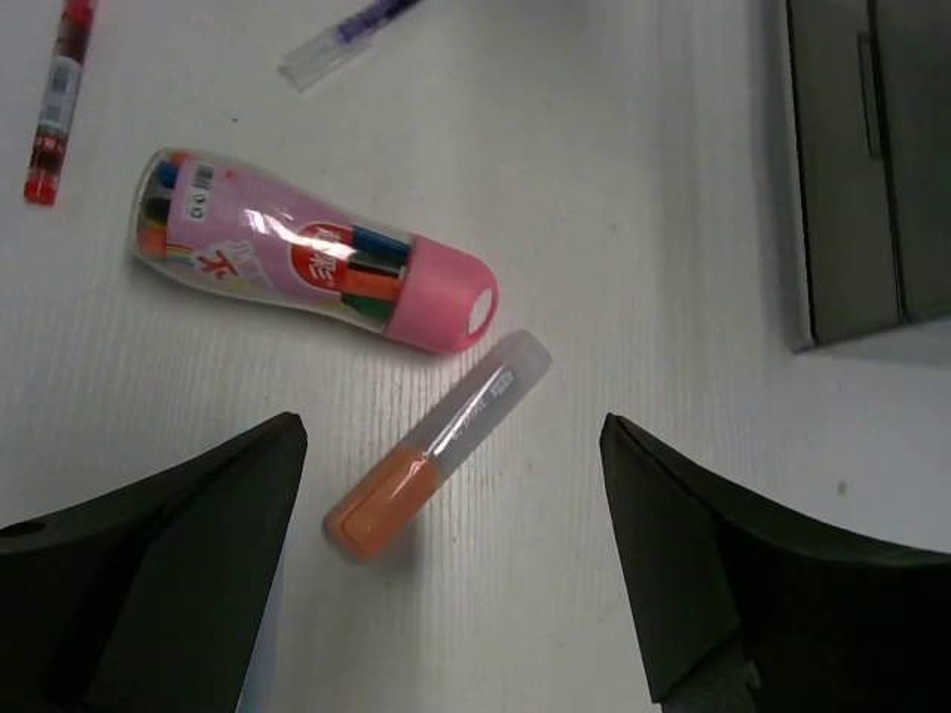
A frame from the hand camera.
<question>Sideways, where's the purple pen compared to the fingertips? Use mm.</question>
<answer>left 59 mm</answer>
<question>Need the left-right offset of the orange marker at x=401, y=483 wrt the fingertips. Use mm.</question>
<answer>left 23 mm</answer>
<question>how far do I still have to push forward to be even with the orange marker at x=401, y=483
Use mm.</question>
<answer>25 mm</answer>
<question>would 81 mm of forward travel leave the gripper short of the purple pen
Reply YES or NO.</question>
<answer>YES</answer>
